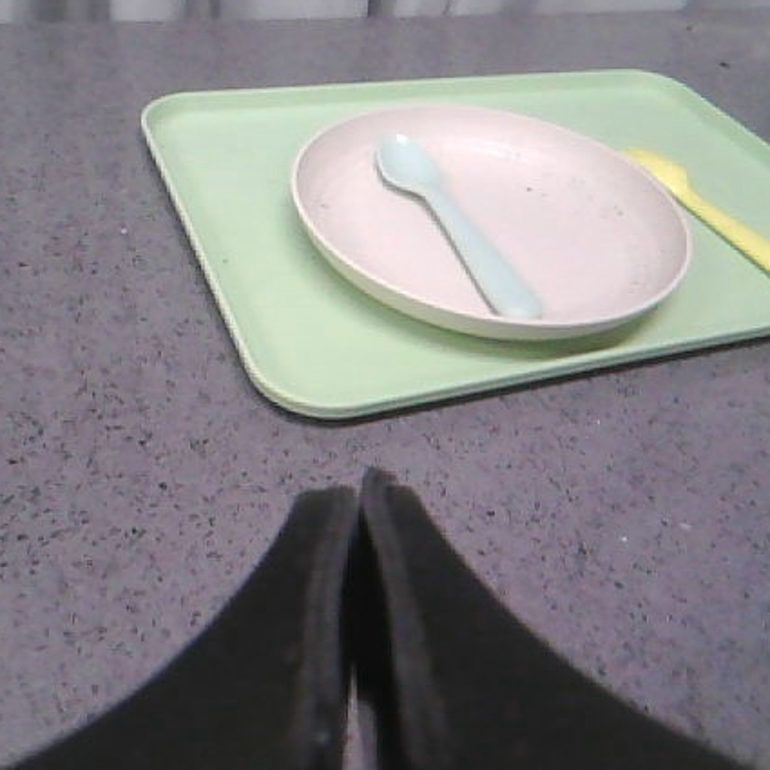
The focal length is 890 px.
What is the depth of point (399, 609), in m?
0.085
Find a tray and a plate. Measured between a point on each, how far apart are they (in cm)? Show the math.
Tray: at (323, 348), depth ≈ 37.9 cm
Plate: at (589, 227), depth ≈ 47.0 cm
Difference in the image plane ≈ 15.1 cm
Depth difference = 47.0 - 37.9 = 9.1 cm
Distance = √(difference in the image plane² + depth difference²) = √(15.1² + 9.1²) = 17.6 cm
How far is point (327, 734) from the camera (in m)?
0.069
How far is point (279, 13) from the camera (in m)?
0.666
